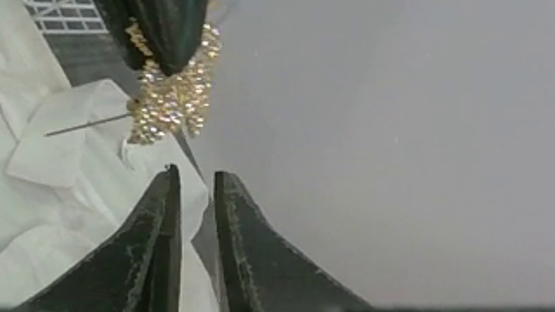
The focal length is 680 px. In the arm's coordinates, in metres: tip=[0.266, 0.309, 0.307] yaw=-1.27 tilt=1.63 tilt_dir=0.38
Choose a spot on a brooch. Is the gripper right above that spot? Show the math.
Brooch: pixel (176, 94)
Going straight down, the gripper lands: left of the image
Gap right in the image ≈ -0.014 m (as if seen from straight overhead; perspective puts the point's pixel right of the landing spot)
Gap up in the image ≈ 0.017 m
Image right, in the arm's axes = (cos(yaw), sin(yaw)) = (cos(-1.27), sin(-1.27)) = (0.296, -0.955)
Image up, in the arm's axes = (-sin(yaw), cos(yaw)) = (0.955, 0.296)
Move = gap right × image right + gap up × image up = -0.014 × (0.296, -0.955) + 0.017 × (0.955, 0.296) = (0.012, 0.018) m
Target = tip + move = (0.266, 0.309) + (0.012, 0.018) = (0.278, 0.327) m
Length of the move = √(0.012² + 0.018²) = 0.022 m
Lined up (within 0.02 m)? 0.022 ≥ 0.02, so no
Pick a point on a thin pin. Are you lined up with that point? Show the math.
Thin pin: pixel (84, 127)
Going straight down, the gripper lands: left of the image
Gap right in the image ≈ 0.147 m
Gap up in the image ≈ 0.268 m
Image right, in the arm's axes = (cos(yaw), sin(yaw)) = (cos(-1.27), sin(-1.27)) = (0.296, -0.955)
Image up, in the arm's axes = (-sin(yaw), cos(yaw)) = (0.955, 0.296)
Move = gap right × image right + gap up × image up = 0.147 × (0.296, -0.955) + 0.268 × (0.955, 0.296) = (0.299, -0.061) m
Target = tip + move = (0.266, 0.309) + (0.299, -0.061) = (0.565, 0.248) m
Length of the move = √(0.299² + (-0.061)²) = 0.305 m
Lined up (within 0.02 m)? 0.305 ≥ 0.02, so no
